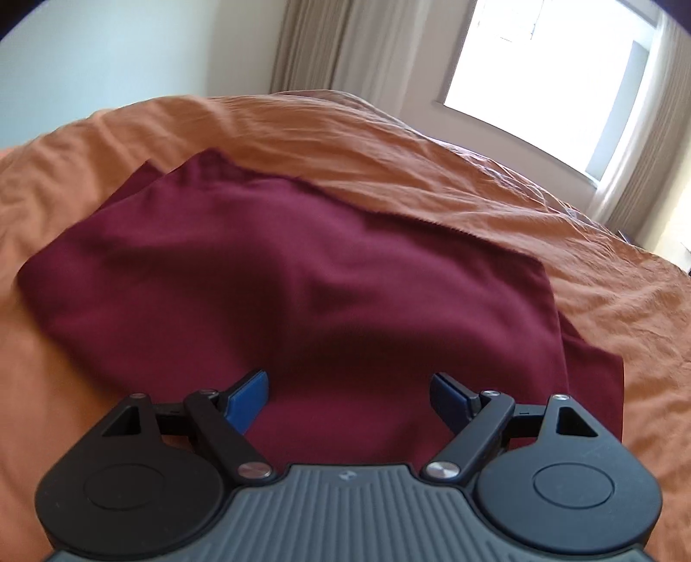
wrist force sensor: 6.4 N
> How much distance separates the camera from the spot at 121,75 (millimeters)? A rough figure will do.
989 mm
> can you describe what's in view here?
a dark red piece of cloth is spread out on a bed with a rumpled orange cover. behind it there's a bright window with pale curtains and a plain light wall. the black and grey gripper shows along the bottom of the photo.
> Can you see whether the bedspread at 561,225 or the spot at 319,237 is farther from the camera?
the bedspread at 561,225
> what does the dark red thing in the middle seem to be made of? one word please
fabric
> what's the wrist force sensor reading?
it reads 6.4 N
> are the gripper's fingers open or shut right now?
they're open, with a wide gap between them.
